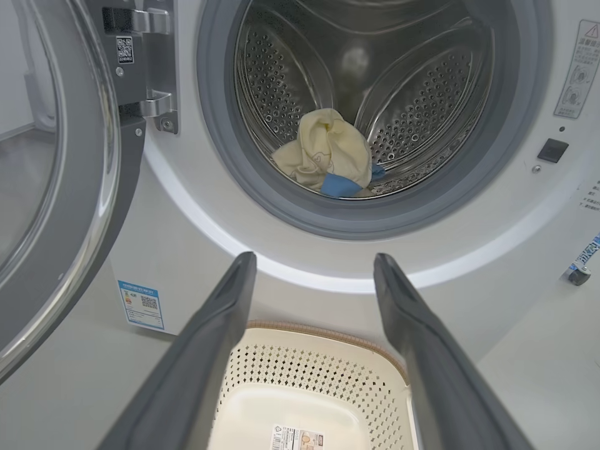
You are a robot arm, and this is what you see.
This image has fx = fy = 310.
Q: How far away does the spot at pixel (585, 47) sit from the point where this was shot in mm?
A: about 225 mm
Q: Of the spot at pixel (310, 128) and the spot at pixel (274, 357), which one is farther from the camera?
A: the spot at pixel (274, 357)
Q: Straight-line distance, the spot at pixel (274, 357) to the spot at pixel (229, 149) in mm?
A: about 329 mm
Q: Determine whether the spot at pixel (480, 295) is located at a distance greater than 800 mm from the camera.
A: no
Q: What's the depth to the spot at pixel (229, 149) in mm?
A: about 335 mm
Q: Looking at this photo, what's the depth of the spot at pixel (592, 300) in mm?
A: about 857 mm
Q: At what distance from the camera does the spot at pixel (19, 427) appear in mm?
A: about 419 mm
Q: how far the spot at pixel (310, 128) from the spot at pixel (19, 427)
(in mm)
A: about 579 mm
